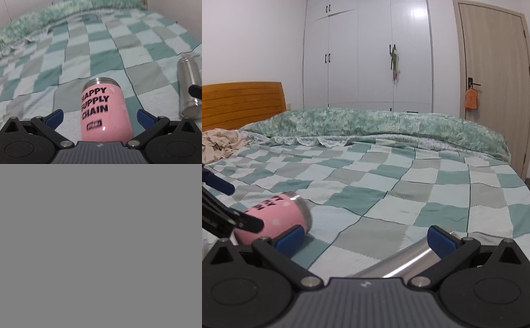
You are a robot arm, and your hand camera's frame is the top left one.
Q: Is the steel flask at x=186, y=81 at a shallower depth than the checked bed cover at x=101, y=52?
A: yep
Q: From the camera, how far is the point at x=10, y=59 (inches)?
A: 21.5 inches
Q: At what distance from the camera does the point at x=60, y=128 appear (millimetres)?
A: 228 millimetres
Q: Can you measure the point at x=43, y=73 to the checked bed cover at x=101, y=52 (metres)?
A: 0.220 metres
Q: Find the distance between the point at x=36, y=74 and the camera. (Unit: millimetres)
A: 381 millimetres
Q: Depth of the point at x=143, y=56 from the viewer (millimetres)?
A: 353 millimetres
